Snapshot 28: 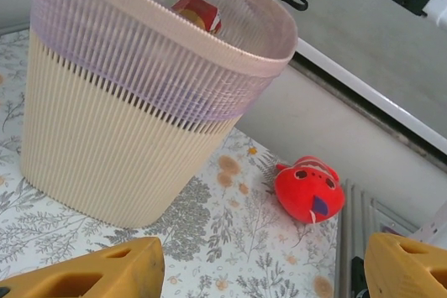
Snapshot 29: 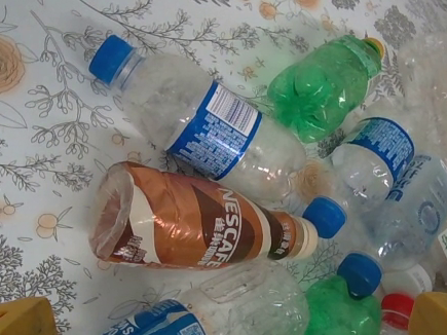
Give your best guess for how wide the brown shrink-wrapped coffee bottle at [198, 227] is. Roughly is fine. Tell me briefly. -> About 5 cm, judging by the image.
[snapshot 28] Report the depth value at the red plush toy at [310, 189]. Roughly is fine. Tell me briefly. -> Roughly 56 cm from the viewpoint.
